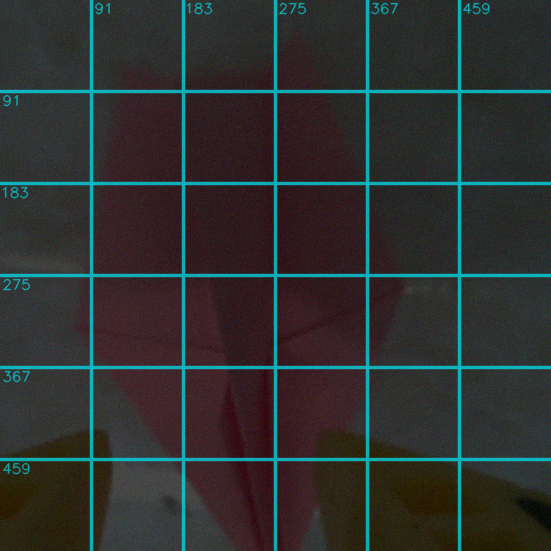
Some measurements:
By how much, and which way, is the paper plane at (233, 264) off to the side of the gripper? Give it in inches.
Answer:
Right by 0.3 inches.
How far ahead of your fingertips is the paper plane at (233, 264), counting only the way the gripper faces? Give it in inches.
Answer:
~3.5 inches.
